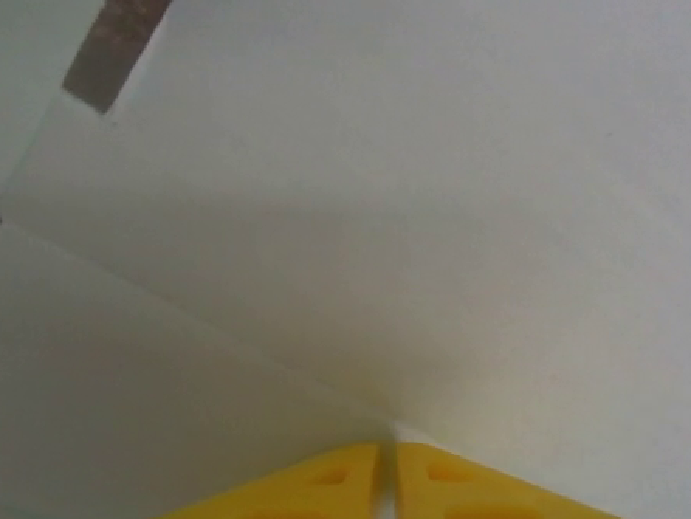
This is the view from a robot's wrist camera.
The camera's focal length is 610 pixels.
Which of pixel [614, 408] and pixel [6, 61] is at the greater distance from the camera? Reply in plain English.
The farther one is pixel [614, 408].

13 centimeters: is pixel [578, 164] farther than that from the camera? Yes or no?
No

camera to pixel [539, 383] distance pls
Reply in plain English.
I'd say 8.6 centimeters.

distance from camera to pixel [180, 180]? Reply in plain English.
7.0 centimeters or so.

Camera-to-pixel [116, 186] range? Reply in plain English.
Depth: 7.0 centimeters.

